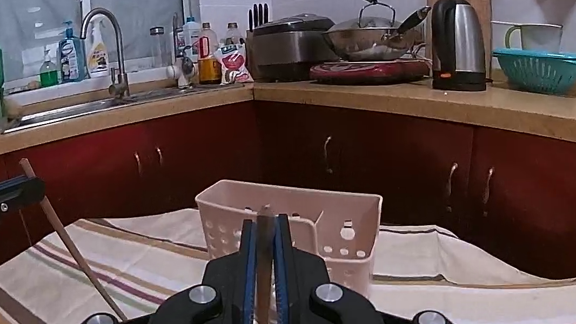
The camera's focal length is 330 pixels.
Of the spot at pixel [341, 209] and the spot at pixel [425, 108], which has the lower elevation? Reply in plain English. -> The one that's lower is the spot at pixel [341, 209].
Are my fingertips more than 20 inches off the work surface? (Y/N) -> N.
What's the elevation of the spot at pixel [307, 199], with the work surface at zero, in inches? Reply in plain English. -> Relative to the work surface, the height of the spot at pixel [307, 199] is 5.3 inches.
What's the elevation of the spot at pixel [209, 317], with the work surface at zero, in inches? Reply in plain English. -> The spot at pixel [209, 317] is 8.8 inches above the work surface.
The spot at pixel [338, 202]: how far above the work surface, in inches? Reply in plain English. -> Relative to the work surface, the height of the spot at pixel [338, 202] is 5.2 inches.
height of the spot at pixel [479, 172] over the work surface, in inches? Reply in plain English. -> Measured up from the work surface, the spot at pixel [479, 172] is at 2.3 inches.
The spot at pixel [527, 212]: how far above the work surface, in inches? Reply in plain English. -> Relative to the work surface, the height of the spot at pixel [527, 212] is 0.0 inches.
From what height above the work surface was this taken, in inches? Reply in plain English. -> The lens's height over the work surface is 11.0 inches.
